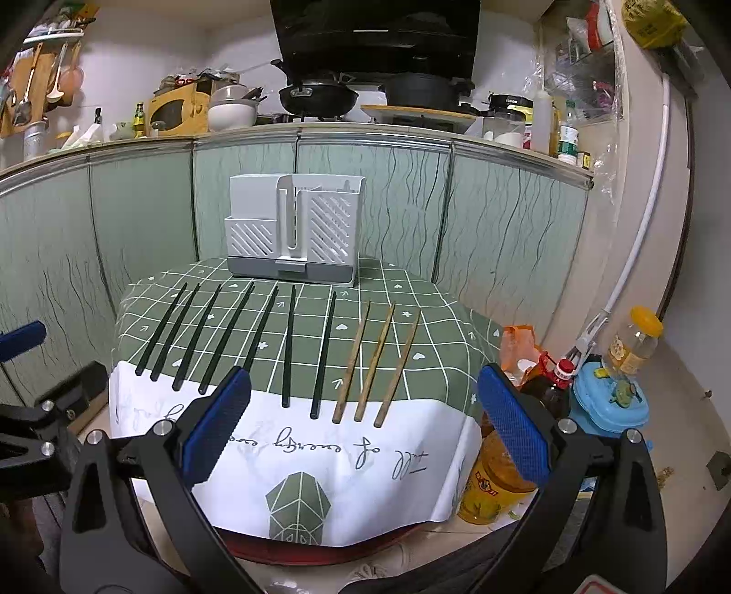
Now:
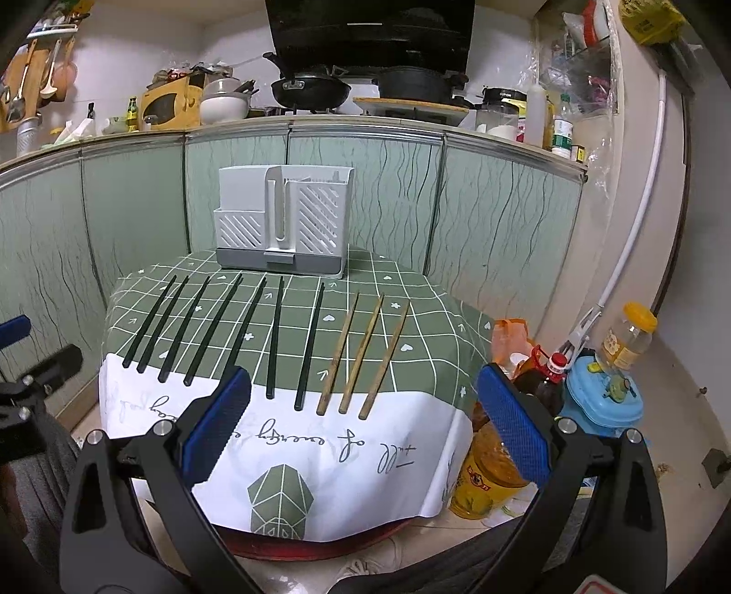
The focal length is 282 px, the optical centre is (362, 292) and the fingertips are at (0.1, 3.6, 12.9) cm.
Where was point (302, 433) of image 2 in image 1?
[318, 441]
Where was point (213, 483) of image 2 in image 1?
[231, 490]
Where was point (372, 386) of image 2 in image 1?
[386, 394]
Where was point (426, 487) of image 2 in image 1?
[437, 492]
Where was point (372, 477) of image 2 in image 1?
[387, 483]
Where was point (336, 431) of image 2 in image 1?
[351, 438]
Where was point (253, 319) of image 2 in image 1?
[266, 328]
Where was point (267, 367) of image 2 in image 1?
[281, 376]
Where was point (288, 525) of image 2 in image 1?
[307, 531]
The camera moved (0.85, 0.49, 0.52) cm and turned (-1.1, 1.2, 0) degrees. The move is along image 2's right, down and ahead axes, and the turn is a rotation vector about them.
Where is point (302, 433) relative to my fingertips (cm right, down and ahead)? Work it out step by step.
In image 1: (318, 441)
Lens distortion: too large to triangulate
Depth ~ 21.3 cm
Right of the camera ~ -5.1 cm
Down from the camera ~ 11.9 cm
Offset = (right, down, depth) - fingertips = (-5.1, 11.9, 21.3) - (0.1, 3.6, 12.9) = (-5.2, 8.3, 8.4) cm
Would closing now pinch that exact spot? no
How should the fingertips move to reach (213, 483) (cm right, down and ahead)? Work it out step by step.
In image 1: (231, 490)
Lens distortion: too large to triangulate
Depth ~ 15.2 cm
Right of the camera ~ -11.2 cm
Down from the camera ~ 14.4 cm
Offset = (right, down, depth) - fingertips = (-11.2, 14.4, 15.2) - (0.1, 3.6, 12.9) = (-11.3, 10.8, 2.3) cm
Would closing now pinch that exact spot? no
